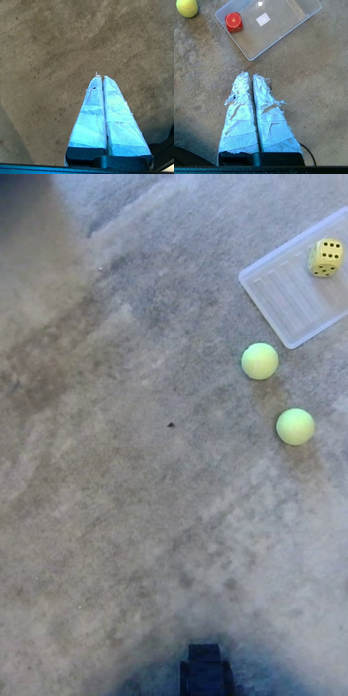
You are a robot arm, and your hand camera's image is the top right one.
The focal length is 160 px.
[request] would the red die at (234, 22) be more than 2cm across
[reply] Yes
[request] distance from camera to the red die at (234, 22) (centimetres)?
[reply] 48cm
